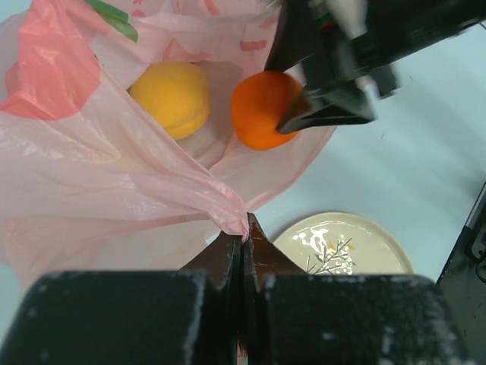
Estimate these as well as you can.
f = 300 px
1. Along the approach direction, how far is the plate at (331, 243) past the fingertips?
[a] 4.9 centimetres
[b] 12.9 centimetres
[c] 8.0 centimetres
[d] 3.0 centimetres
c
2. Find the left/right offset of the plate relative to the tips of the gripper.
[a] 10.2 centimetres right
[b] 10.2 centimetres left
a
